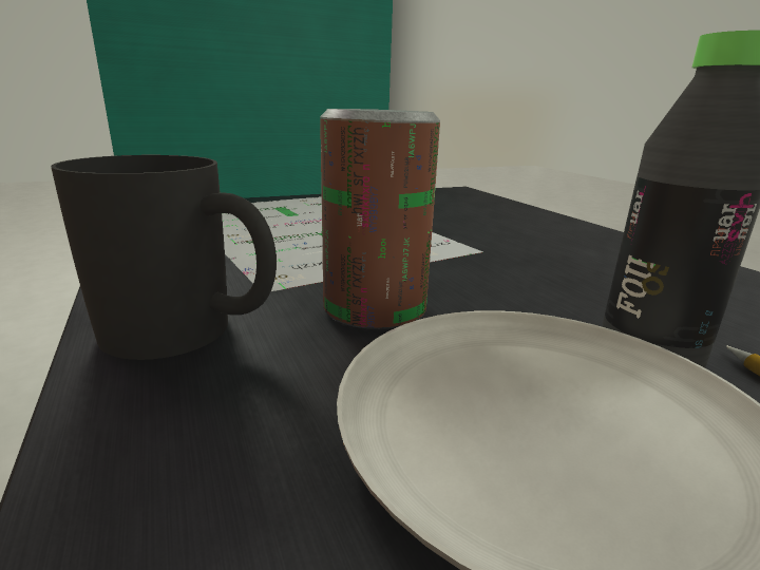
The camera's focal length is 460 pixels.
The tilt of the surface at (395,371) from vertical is 72°.
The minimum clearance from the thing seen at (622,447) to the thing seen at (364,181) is 1.7 cm.
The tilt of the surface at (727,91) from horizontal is 66°.
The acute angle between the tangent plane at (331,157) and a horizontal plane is 90°.
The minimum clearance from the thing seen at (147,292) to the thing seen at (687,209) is 18.3 cm.
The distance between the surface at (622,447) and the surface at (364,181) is 16.5 cm.
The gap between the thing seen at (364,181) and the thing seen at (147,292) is 3.8 cm.
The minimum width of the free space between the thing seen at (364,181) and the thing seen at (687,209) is 10.3 cm.
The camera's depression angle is 22°.
